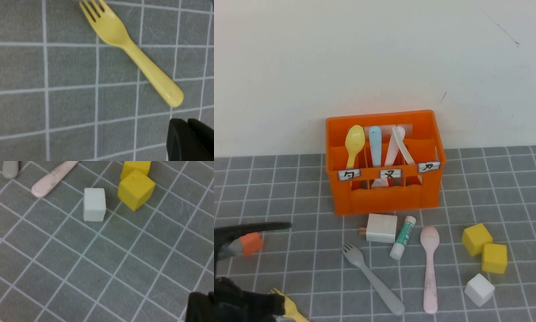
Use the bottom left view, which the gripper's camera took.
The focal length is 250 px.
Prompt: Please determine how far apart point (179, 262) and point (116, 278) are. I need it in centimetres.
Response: approx 9.2 centimetres

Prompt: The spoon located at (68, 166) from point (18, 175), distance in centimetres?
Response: About 7.5 centimetres, straight-line.

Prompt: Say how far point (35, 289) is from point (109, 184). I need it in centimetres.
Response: Estimated: 18.6 centimetres.

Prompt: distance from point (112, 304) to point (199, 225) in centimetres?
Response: roughly 17.2 centimetres

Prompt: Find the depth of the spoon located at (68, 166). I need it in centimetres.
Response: Close to 37.8 centimetres.

